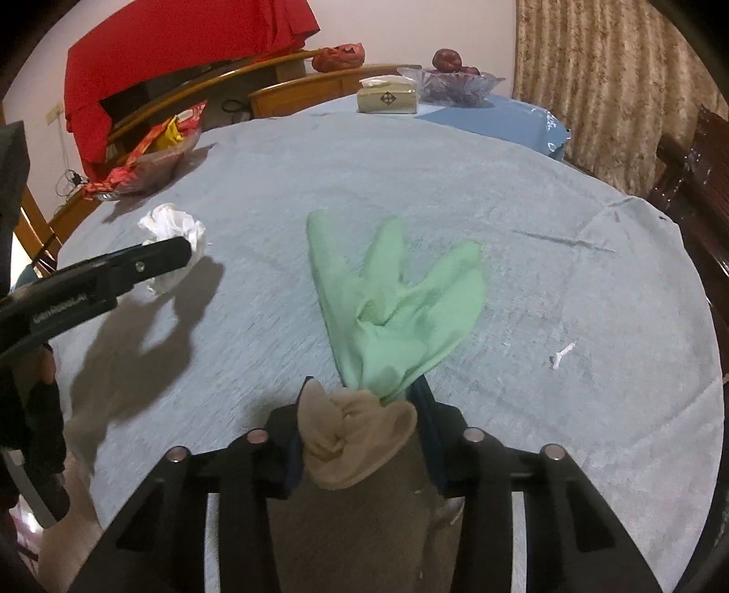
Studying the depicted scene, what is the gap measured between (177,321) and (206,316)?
2.8cm

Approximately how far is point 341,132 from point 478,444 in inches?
17.67

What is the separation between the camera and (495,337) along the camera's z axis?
140mm

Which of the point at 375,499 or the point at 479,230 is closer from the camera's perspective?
the point at 375,499

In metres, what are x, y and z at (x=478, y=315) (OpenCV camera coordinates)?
(0.062, 0.002, 0.145)

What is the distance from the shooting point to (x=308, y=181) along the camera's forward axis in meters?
0.279

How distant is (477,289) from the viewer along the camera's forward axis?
151 mm

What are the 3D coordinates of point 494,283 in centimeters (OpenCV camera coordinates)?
(8.2, -1.8, 16.3)

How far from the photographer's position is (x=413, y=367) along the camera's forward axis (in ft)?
0.407

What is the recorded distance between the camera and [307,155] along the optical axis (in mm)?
333

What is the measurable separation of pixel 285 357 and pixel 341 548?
0.103 meters

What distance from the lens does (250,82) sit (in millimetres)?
997

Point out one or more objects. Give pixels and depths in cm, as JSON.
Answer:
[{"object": "green glove", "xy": [392, 310], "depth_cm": 14.6}, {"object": "small white scrap", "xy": [559, 355], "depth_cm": 12.7}]

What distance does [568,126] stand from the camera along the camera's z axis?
4.249 ft

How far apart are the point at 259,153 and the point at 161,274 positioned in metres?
0.355

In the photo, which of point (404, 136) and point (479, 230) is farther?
point (404, 136)

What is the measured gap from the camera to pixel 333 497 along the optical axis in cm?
10.2

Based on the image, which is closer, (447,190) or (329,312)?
(329,312)
